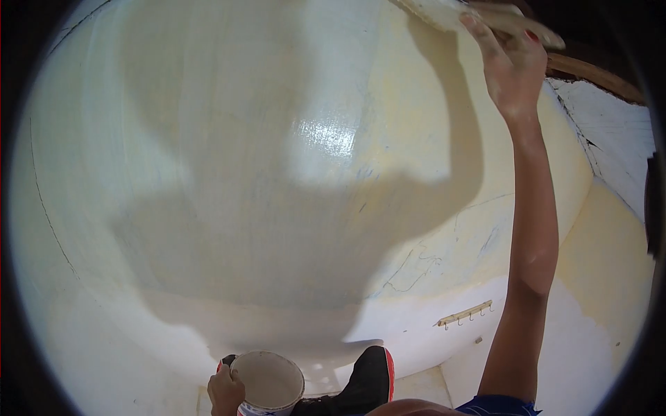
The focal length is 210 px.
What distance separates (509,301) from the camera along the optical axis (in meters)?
0.219

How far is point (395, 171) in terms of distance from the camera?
1.081 feet

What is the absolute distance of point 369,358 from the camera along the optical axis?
2.113ft

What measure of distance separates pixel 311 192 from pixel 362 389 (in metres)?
0.598

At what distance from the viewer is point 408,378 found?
1.740 m

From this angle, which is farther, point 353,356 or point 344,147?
point 353,356

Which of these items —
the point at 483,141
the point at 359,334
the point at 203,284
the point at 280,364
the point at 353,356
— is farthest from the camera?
the point at 353,356

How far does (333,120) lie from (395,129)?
9.2 cm

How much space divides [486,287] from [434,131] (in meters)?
0.797

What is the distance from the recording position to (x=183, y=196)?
0.279 m

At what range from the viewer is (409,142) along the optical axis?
30.7 centimetres

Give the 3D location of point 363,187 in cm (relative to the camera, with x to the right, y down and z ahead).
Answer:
(4.0, -3.2, 33.4)

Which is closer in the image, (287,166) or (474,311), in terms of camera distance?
(287,166)

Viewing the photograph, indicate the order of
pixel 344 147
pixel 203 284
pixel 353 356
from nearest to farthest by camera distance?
pixel 344 147 → pixel 203 284 → pixel 353 356

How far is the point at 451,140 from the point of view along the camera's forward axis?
0.317 metres

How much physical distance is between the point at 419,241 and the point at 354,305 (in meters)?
0.251

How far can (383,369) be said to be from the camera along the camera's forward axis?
0.566 metres

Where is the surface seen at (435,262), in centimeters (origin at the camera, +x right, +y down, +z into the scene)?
(25.0, 14.1, 49.0)

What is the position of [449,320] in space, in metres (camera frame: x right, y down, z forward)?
(0.506, 0.511, 0.768)

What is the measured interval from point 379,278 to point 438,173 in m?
0.276

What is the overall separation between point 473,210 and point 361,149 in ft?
1.031

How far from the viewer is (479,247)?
0.505m

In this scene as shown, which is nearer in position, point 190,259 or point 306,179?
point 306,179
